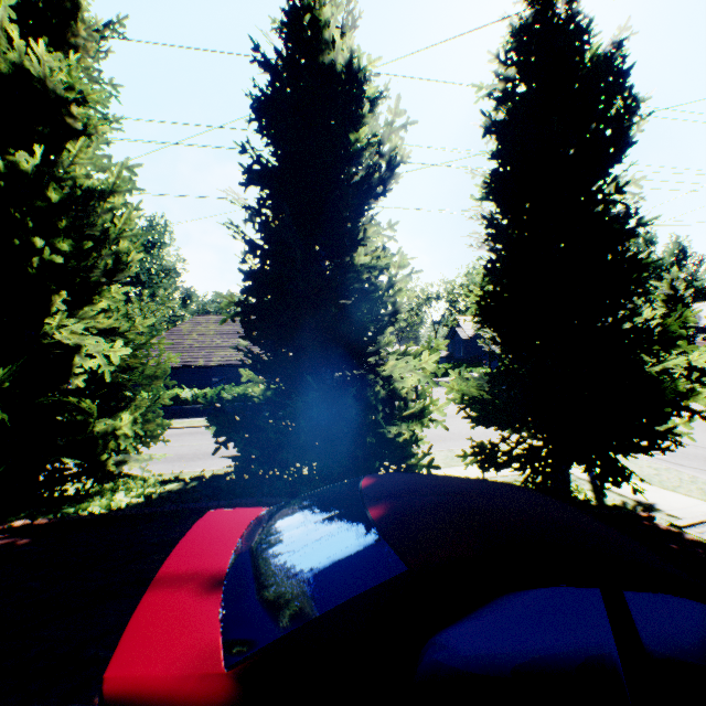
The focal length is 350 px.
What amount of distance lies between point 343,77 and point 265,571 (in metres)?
8.49

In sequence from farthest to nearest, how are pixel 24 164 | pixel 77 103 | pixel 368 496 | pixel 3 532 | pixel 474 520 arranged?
pixel 77 103 → pixel 24 164 → pixel 3 532 → pixel 368 496 → pixel 474 520

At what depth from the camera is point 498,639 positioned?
57.0 inches

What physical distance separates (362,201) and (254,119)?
3023 millimetres

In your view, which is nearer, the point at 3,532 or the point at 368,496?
the point at 368,496

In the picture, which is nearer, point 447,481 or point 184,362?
point 447,481

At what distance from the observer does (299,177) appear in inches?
246

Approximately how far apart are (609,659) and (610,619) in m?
0.14

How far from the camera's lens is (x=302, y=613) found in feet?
4.82

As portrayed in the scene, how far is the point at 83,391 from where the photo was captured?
663 cm

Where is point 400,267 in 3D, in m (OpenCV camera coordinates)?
(0.86, -1.53, 6.32)

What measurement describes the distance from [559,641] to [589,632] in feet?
0.50

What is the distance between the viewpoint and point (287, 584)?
1.64 metres

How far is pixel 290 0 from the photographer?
699 centimetres

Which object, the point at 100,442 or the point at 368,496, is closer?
the point at 368,496

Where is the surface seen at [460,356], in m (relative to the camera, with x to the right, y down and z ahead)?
(20.30, 0.73, 66.62)

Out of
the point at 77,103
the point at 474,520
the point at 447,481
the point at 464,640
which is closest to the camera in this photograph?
the point at 464,640

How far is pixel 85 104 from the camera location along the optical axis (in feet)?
21.4

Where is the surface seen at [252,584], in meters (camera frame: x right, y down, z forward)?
(-0.49, 1.13, 1.72)

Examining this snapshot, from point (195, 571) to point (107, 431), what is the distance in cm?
531

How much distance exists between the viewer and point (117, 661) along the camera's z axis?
1.35m

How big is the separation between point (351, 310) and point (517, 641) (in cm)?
525

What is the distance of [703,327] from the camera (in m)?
55.6
